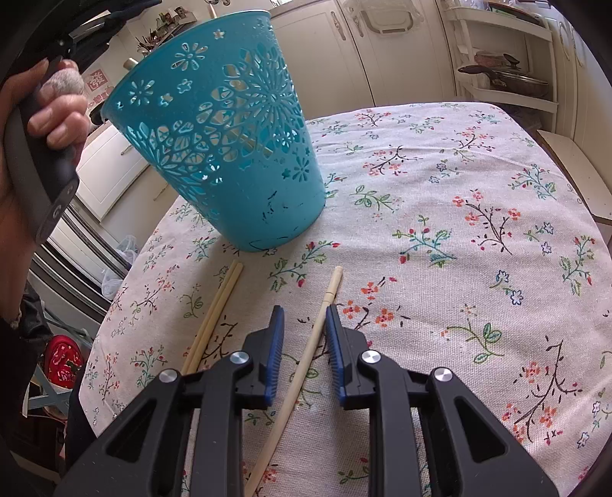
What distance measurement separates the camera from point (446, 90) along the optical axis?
0.646 meters

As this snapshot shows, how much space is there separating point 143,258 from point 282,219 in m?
0.226

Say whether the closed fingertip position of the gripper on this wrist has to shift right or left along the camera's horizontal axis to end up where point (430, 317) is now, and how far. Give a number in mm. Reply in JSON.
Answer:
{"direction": "right", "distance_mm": 64}

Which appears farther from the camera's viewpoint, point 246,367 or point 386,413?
point 246,367

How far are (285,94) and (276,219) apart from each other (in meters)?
0.087

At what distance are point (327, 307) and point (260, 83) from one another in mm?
129

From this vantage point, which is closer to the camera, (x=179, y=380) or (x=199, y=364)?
(x=179, y=380)

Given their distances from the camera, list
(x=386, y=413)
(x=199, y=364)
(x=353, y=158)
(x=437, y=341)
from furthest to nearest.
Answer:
(x=353, y=158), (x=199, y=364), (x=437, y=341), (x=386, y=413)

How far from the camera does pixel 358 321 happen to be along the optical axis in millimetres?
124

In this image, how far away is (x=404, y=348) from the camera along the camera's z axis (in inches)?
4.11

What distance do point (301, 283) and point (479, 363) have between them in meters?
0.117

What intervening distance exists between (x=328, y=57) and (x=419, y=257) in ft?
3.265

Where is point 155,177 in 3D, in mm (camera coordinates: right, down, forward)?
(-842, -442, 1072)

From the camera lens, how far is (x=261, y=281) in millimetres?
167

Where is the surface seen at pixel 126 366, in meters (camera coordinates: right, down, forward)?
(-0.176, 0.108, 0.160)

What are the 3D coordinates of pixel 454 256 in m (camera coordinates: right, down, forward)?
(0.089, 0.000, 0.121)

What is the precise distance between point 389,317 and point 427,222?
7.3 centimetres

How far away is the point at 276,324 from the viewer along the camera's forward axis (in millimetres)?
107

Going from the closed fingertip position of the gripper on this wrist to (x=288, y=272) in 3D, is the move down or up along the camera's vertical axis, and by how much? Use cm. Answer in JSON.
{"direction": "up", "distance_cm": 2.5}

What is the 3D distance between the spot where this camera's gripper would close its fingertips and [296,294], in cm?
2.5

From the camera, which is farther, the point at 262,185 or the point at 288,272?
the point at 288,272

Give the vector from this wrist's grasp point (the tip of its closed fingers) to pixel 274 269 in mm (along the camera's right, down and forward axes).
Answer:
(-24, -27, 41)

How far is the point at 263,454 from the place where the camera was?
0.294 ft

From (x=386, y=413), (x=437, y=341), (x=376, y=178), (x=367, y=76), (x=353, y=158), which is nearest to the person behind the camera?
(x=386, y=413)

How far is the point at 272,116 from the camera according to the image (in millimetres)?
119

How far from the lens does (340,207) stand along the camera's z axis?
18.5cm

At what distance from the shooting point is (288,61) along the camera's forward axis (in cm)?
75.9
